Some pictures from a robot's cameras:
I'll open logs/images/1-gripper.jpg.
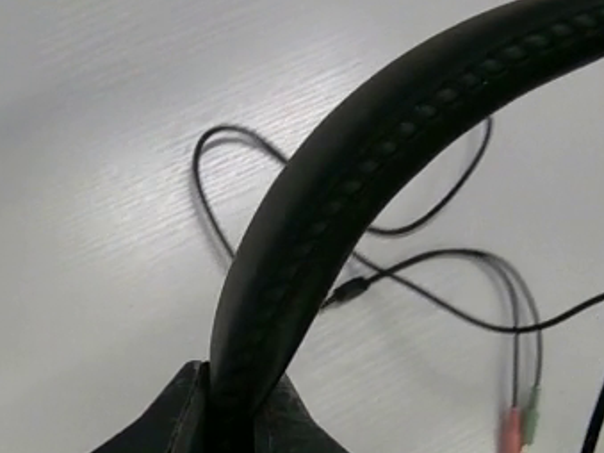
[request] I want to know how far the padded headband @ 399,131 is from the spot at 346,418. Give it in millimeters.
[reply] 297 mm
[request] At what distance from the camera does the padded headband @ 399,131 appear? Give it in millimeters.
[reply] 105 mm
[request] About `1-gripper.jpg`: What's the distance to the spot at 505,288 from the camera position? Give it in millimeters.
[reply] 418 mm
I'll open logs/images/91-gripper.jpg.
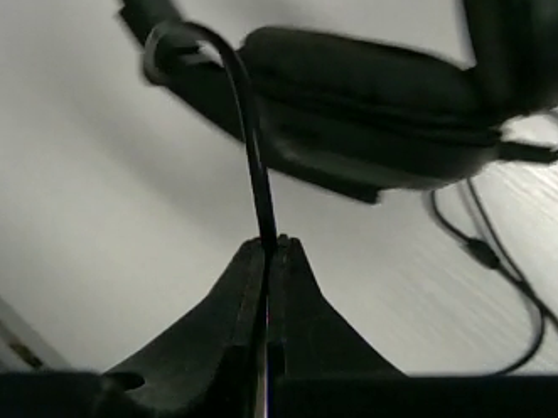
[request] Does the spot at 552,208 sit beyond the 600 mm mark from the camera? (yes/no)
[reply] no
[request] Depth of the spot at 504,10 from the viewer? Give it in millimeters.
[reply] 181 mm
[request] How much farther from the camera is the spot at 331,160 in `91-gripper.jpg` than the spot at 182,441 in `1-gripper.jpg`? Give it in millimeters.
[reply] 116 mm
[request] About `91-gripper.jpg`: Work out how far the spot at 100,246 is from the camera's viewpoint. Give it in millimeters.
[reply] 414 mm
